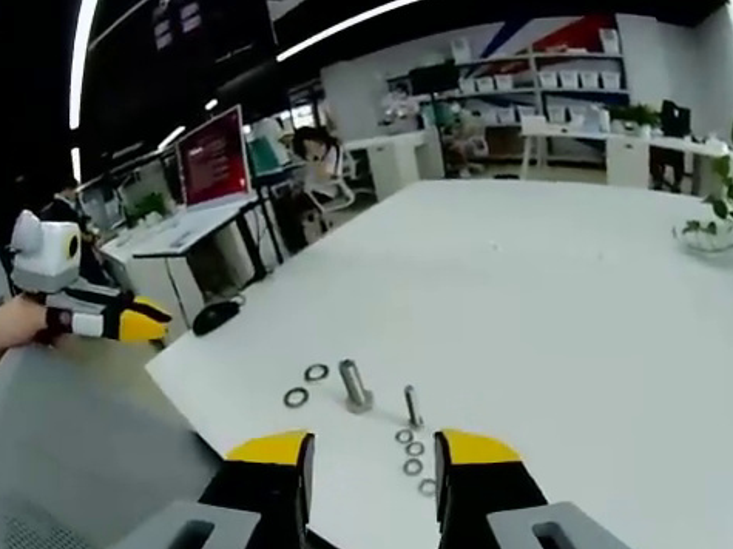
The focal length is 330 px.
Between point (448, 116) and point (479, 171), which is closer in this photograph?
point (448, 116)

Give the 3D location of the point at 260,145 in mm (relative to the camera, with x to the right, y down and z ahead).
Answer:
(-754, -930, 2130)

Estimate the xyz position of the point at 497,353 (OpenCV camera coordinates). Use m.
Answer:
(0.165, 0.098, 0.380)

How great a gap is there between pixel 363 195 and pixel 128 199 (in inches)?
146.62

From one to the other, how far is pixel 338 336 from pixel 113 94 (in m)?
4.854

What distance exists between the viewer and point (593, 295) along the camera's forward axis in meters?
0.423

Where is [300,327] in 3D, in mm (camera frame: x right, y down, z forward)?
(-112, 89, 539)

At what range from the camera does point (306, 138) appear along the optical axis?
98.37 inches

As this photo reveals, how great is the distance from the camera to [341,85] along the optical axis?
18.195ft

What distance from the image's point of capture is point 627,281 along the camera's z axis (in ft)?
1.393

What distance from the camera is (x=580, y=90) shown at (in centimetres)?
345.3

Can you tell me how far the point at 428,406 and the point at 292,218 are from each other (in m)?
2.616

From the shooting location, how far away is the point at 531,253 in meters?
0.582

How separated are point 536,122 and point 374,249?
8.407ft

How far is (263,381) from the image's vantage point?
0.435 meters

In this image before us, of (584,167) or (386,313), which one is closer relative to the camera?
(386,313)

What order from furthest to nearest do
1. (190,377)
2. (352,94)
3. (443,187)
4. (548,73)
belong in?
(352,94), (548,73), (443,187), (190,377)

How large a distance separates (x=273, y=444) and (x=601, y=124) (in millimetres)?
3414

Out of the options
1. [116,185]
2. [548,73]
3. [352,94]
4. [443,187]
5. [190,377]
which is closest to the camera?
[190,377]

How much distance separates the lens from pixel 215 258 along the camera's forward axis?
94.66 inches

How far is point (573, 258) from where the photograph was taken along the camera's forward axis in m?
0.531

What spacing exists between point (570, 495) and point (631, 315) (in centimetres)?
29.6

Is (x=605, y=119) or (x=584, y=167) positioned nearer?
(x=605, y=119)
